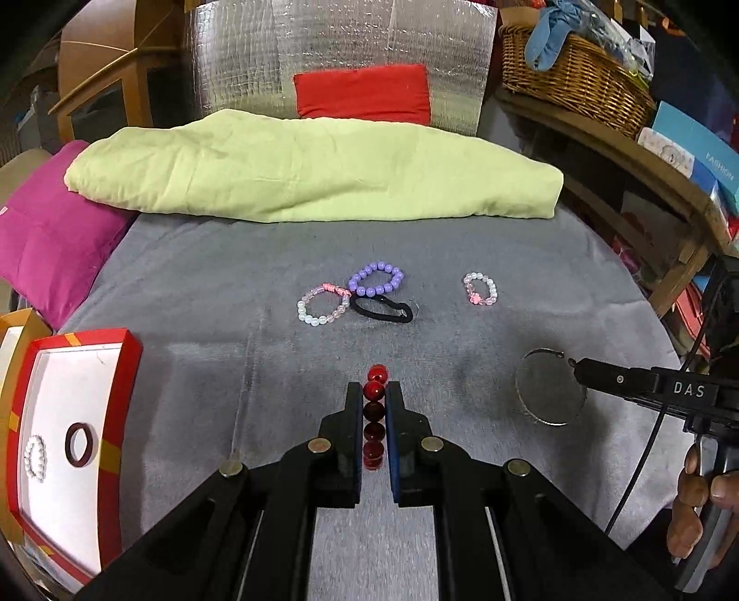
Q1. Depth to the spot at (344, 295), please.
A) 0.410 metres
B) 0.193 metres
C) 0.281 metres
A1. C

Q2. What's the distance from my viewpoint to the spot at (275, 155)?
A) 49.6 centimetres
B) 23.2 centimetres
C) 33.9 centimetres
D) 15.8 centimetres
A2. C

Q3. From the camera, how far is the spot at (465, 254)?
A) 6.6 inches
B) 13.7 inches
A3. B

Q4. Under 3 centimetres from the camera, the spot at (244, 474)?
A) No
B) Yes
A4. A

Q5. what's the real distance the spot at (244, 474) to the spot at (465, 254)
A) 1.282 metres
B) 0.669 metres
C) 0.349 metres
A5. C

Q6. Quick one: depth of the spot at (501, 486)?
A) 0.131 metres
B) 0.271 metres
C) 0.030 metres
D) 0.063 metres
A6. D

